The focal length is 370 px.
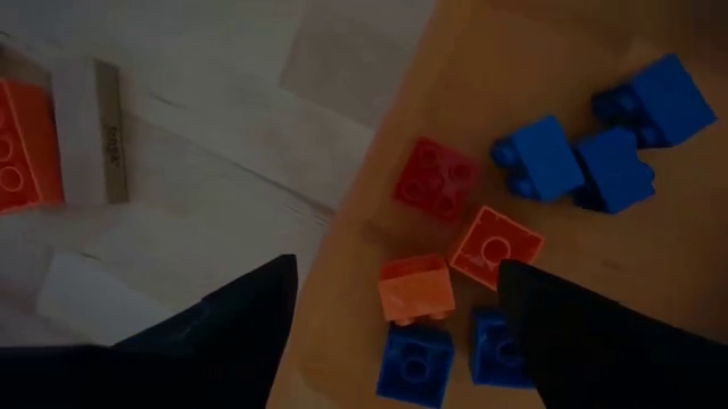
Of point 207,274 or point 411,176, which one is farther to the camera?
point 207,274

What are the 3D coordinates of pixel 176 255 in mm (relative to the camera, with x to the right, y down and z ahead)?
(-107, 28, 207)

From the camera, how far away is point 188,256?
0.206m

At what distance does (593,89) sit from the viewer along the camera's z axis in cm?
17.8

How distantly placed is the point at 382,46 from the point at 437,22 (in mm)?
29

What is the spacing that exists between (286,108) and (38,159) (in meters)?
0.129

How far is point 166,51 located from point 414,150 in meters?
0.144

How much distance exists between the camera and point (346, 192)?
0.638 feet

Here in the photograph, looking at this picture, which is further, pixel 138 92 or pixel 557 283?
pixel 138 92

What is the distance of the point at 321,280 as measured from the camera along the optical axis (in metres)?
0.200

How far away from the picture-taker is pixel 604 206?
153mm

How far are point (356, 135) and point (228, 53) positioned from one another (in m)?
0.081

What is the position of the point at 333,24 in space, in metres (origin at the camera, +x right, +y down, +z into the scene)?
(-0.017, -0.092, 0.187)

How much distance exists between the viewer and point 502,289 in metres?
0.105

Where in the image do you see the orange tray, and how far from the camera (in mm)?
(546,68), 179 mm

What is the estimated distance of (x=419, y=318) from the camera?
192 millimetres

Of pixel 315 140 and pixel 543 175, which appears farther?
pixel 315 140

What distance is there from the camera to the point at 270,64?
0.191 meters
